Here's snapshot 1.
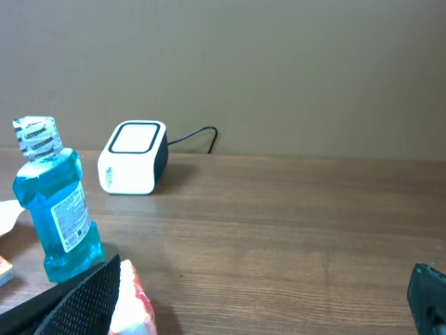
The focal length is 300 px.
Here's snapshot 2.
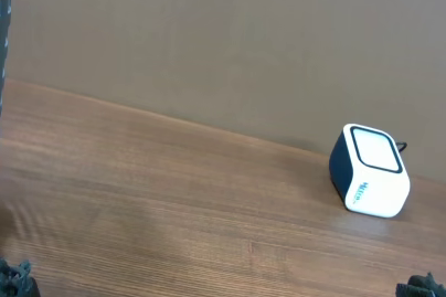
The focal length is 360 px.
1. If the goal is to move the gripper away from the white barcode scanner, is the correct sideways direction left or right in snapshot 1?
right
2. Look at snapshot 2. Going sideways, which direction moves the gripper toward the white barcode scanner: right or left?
right
